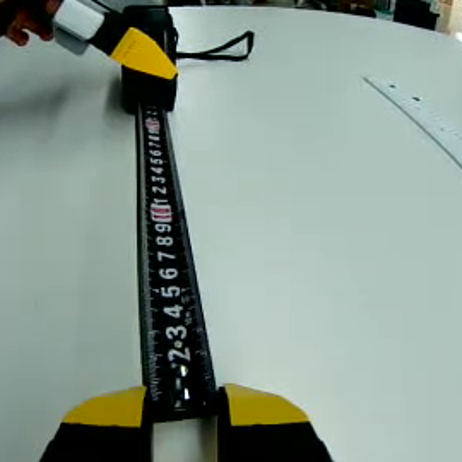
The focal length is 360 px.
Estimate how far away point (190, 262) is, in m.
0.162
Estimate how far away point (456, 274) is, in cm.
16.1
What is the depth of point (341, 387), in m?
0.125
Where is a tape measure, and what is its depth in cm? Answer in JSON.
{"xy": [177, 367], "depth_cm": 11.9}
